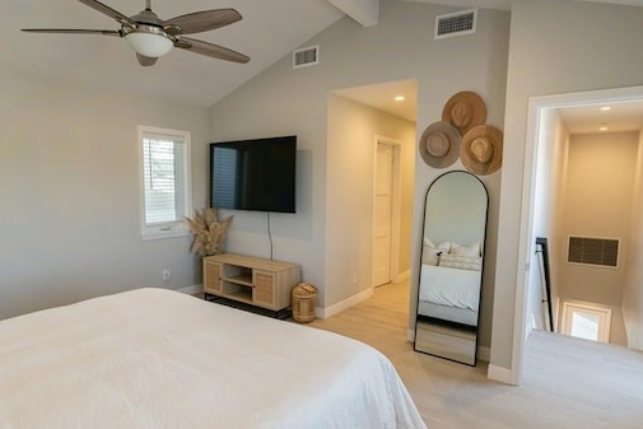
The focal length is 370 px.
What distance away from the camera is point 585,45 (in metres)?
2.47

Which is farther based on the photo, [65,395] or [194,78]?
[194,78]

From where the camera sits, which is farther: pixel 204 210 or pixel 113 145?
pixel 204 210

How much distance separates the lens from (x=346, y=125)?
14.0ft

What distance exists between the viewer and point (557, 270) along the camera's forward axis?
6379 millimetres

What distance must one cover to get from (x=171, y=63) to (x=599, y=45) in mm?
3664

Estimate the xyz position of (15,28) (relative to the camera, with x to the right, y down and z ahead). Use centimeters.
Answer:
(-235, -142, 291)

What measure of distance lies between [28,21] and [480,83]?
3.58m

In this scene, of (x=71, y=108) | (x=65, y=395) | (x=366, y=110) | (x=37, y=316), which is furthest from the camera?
(x=366, y=110)

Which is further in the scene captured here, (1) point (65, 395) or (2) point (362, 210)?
(2) point (362, 210)

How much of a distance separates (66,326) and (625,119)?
6.50 metres

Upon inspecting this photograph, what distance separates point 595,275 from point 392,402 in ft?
21.2

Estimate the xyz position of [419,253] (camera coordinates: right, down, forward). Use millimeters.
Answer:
(923, 374, 3508)

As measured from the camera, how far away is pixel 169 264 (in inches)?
184

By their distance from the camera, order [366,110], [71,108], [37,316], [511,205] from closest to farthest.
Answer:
[37,316], [511,205], [71,108], [366,110]

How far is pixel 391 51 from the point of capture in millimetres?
3559

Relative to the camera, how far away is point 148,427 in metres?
1.18

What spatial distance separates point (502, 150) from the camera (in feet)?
9.96

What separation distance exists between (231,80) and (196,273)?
2.51 meters

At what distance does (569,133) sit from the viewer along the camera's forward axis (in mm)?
6279

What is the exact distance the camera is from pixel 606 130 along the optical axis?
6.02 metres

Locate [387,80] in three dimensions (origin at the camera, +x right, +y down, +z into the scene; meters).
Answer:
(0.64, -1.28, 3.62)

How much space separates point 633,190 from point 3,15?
8078 millimetres
